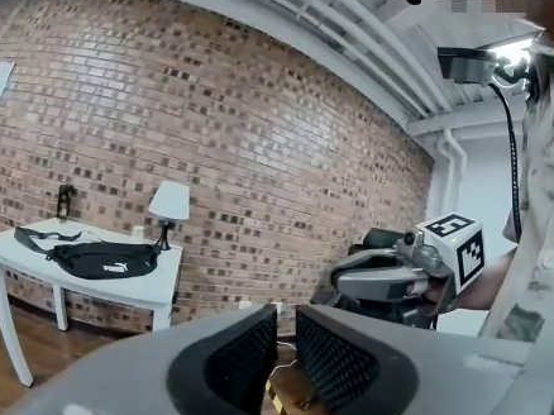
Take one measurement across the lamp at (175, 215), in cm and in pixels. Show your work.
True size ≈ 17.0 cm
Opposite edges: (154, 215), (189, 215)
Apparent size = 189 - 154 = 35 px
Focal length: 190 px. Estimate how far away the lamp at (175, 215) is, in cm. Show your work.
Depth = focal length × true size / apparent size = 190 × 17.0 / 35 = 92.3 cm
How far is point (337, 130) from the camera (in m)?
1.47
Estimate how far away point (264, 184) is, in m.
1.26
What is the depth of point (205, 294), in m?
1.16
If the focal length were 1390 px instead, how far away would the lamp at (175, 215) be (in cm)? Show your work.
Depth = focal length × true size / apparent size = 1390 × 17.0 / 35 = 675.1 cm
